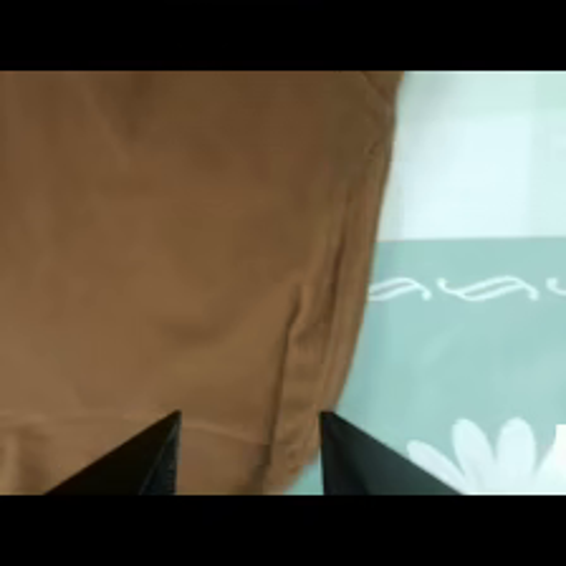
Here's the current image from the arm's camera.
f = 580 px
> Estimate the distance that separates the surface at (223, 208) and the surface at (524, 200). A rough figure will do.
Best guess: 0.11 m.
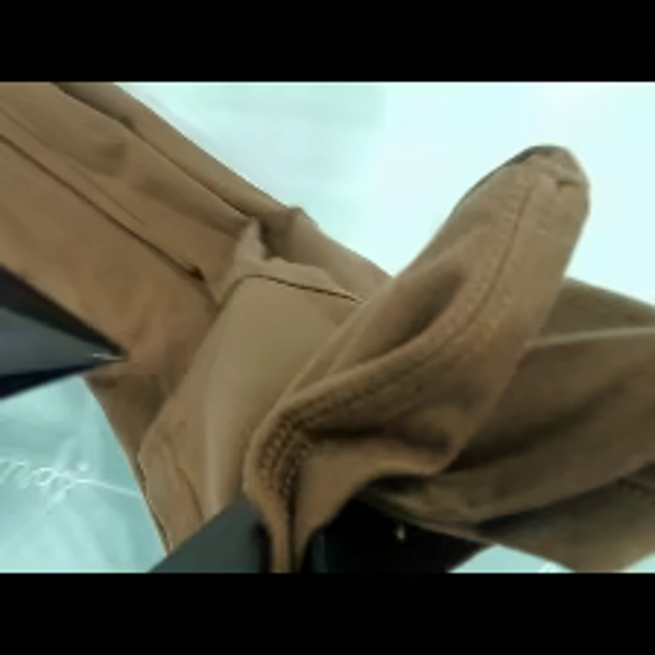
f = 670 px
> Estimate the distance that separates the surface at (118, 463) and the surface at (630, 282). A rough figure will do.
Best guess: 0.35 m.
